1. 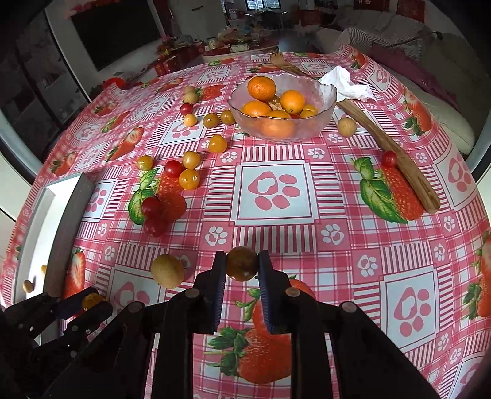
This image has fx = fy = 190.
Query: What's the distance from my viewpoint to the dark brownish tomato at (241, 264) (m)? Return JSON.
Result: {"answer_m": 0.108}
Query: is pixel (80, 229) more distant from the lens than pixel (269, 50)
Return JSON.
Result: {"answer": false}
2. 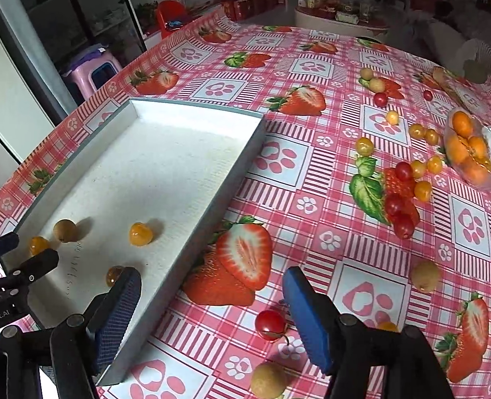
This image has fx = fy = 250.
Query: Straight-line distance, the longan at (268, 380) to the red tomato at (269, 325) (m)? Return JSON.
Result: {"answer_m": 0.039}
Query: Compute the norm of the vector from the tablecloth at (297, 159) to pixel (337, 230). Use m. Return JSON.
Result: {"answer_m": 0.090}
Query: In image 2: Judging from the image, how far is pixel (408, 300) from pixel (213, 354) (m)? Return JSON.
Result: {"answer_m": 0.167}
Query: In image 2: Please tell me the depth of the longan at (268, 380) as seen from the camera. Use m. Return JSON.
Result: {"answer_m": 0.125}
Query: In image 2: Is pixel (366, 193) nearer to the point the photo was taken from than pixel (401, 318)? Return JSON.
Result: {"answer": false}
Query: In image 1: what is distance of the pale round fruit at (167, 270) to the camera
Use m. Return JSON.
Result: {"answer_m": 0.129}
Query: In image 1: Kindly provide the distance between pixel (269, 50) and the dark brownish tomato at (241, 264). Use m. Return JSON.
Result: {"answer_m": 1.839}
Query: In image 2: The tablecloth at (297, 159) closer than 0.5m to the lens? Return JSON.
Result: {"answer": true}
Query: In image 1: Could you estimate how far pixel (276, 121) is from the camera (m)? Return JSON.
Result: {"answer_m": 0.155}
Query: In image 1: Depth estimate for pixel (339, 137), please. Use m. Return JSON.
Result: {"answer_m": 0.197}
